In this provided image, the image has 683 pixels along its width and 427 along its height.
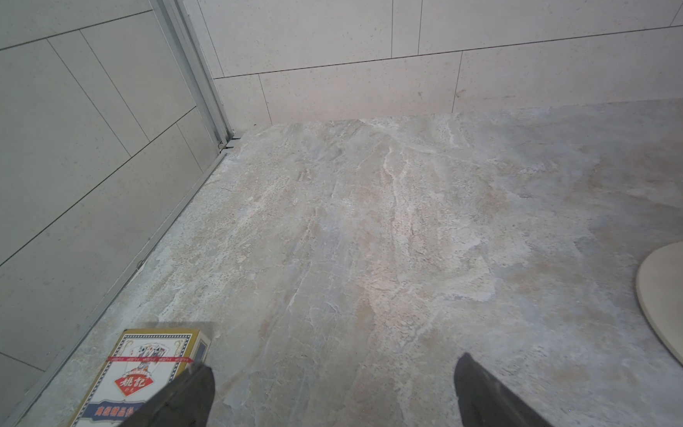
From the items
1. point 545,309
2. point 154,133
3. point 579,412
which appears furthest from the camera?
point 154,133

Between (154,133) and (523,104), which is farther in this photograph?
(523,104)

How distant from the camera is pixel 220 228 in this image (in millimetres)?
272

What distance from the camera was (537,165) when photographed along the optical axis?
28.5cm

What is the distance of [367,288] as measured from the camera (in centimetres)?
20.2

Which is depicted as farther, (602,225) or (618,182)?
(618,182)

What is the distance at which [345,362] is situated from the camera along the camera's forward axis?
165mm

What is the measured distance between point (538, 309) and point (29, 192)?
0.414 metres

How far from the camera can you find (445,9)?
354 mm

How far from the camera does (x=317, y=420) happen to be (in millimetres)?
145

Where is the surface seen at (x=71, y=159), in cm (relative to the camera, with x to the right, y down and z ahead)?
(-26.4, -4.9, 24.9)

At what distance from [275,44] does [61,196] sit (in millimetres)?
318

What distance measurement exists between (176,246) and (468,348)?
0.896ft

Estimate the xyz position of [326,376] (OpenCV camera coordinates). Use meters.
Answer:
(-0.010, 0.096, 0.161)

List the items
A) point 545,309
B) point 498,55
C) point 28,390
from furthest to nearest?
1. point 498,55
2. point 28,390
3. point 545,309

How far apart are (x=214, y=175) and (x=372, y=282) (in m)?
0.267

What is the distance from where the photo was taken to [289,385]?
0.522 feet

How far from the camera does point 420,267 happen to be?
0.689 ft

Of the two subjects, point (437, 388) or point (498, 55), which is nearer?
point (437, 388)

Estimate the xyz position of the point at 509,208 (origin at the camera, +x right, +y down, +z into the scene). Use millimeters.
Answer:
(155, -4, 245)

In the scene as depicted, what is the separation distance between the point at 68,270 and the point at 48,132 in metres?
0.122

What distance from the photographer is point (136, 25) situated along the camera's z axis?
0.311 meters

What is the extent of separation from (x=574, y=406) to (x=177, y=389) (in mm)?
190
